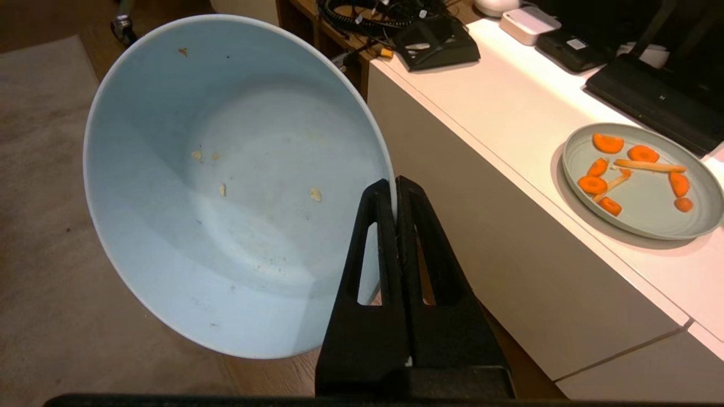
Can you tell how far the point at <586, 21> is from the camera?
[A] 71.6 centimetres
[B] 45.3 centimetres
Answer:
[A]
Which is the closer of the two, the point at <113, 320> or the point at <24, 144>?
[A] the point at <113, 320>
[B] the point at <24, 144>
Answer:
[A]
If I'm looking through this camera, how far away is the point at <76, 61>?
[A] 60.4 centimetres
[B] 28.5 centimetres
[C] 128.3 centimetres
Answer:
[C]
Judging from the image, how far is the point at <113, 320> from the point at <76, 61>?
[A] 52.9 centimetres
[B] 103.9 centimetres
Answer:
[B]
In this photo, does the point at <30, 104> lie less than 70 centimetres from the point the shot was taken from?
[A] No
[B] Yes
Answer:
[A]
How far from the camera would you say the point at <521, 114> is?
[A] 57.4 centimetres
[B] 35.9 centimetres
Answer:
[A]
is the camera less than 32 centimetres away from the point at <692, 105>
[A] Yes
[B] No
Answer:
[B]
